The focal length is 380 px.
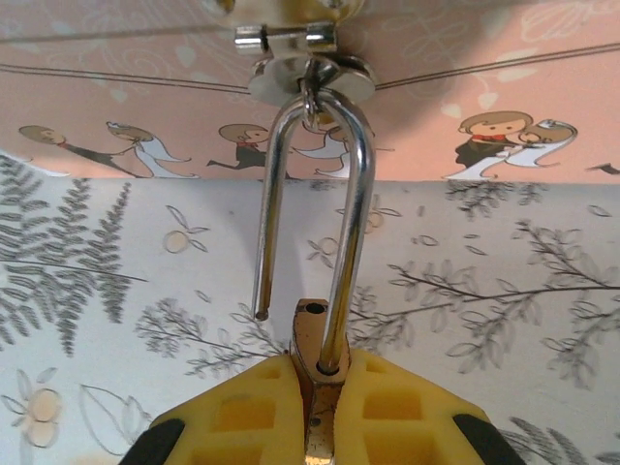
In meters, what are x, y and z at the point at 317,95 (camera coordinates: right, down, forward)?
(0.001, -0.023, 0.064)

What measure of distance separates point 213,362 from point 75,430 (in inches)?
1.94

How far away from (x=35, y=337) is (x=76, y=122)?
7.7 cm

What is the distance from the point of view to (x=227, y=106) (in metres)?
0.087

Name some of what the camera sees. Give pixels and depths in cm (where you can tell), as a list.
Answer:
- pink box (484, 58)
- padlock (309, 334): 8.7 cm

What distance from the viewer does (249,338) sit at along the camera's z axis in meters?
0.117

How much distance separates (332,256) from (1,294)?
11.9 centimetres

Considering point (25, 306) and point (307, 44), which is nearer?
point (307, 44)

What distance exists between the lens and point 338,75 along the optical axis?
0.208 feet

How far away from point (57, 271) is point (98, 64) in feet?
0.283

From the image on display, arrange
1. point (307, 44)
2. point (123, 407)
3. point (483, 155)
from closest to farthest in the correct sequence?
1. point (307, 44)
2. point (483, 155)
3. point (123, 407)

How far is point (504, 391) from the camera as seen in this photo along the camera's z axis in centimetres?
10.3

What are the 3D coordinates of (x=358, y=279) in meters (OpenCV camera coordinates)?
(0.014, 0.015, 0.116)

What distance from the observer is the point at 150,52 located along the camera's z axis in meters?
0.073

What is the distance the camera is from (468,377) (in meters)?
0.105

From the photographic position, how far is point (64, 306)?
129mm

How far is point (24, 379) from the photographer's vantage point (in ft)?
0.408

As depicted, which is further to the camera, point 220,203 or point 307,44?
point 220,203
